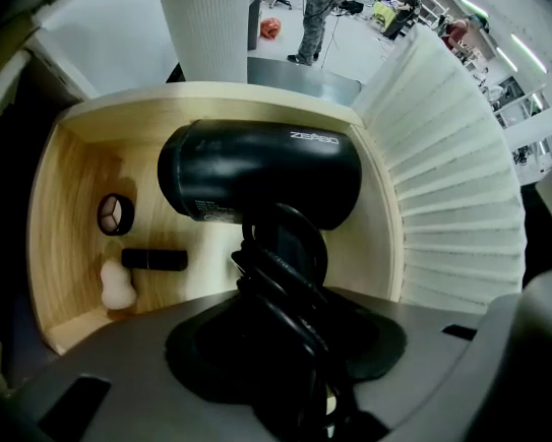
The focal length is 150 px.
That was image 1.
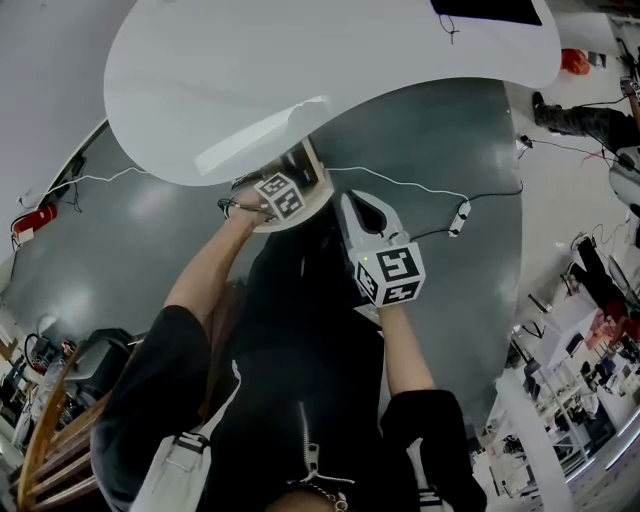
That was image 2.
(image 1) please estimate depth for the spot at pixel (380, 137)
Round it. The camera is 9 cm from the spot at pixel (380, 137).
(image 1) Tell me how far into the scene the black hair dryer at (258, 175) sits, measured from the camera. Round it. Roughly 8 cm.
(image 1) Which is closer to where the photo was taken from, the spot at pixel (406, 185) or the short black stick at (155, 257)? The spot at pixel (406, 185), by the look of it.
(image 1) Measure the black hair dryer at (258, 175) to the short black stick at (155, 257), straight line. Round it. 14 cm
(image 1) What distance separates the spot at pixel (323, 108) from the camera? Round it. Estimated at 9 cm.
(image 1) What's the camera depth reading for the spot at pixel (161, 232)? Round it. About 15 cm.
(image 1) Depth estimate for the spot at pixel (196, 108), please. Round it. Approximately 9 cm.
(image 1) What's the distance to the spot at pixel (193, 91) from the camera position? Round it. That's 8 cm.
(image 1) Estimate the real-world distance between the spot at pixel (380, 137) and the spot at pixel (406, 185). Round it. It comes to 4 cm.
